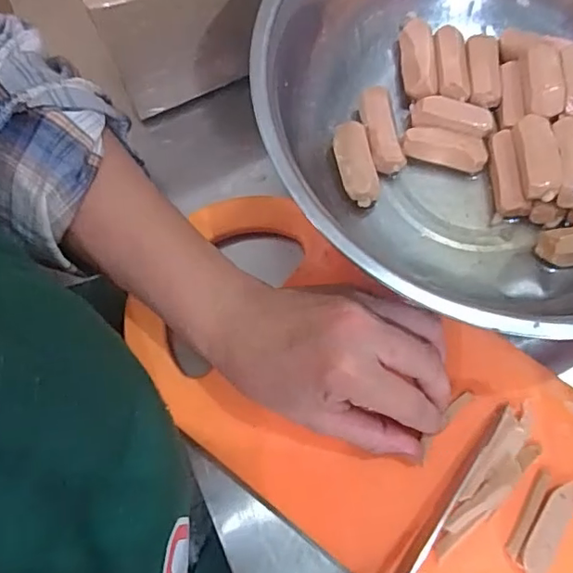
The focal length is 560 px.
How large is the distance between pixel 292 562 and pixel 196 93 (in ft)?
0.911

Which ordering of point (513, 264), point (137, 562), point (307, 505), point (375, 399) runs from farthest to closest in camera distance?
1. point (513, 264)
2. point (307, 505)
3. point (375, 399)
4. point (137, 562)

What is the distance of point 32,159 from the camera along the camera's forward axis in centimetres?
27.6

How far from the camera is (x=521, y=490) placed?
0.865 feet

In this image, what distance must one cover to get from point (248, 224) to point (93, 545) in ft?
0.614

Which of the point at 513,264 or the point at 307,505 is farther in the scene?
the point at 513,264

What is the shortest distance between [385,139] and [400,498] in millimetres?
198

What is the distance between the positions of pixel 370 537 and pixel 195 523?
116mm

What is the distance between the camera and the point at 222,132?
37.3cm

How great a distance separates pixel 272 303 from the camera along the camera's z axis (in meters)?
0.264

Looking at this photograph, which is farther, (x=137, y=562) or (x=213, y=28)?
(x=213, y=28)

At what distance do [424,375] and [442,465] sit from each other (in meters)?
0.061

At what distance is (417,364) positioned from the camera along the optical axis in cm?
24.5

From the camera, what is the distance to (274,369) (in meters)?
0.248

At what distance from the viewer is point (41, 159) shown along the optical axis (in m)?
0.275

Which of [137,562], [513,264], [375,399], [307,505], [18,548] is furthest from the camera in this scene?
[513,264]

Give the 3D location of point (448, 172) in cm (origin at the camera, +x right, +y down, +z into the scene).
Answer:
(9.8, -6.8, 33.2)

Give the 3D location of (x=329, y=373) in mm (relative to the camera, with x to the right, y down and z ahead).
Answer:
(18, 36, 227)

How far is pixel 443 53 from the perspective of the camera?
34.1 cm

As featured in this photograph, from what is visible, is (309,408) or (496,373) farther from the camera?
(496,373)

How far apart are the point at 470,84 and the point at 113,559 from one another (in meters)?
0.312

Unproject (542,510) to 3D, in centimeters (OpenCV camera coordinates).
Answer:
(12.4, 10.8, 25.6)

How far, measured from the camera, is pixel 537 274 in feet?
1.029
